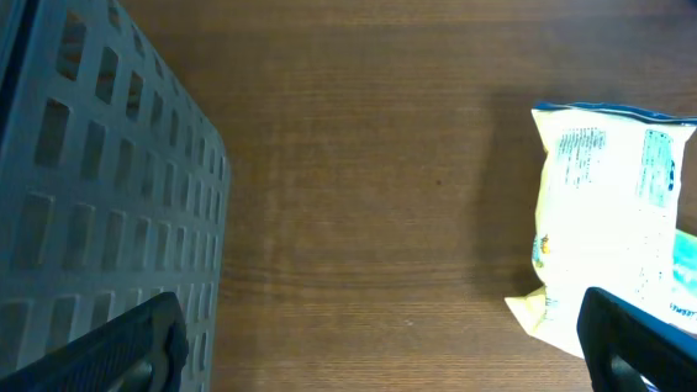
fingertip-to-grey perforated basket at x=109, y=164 lateral offset:
5 inches left.
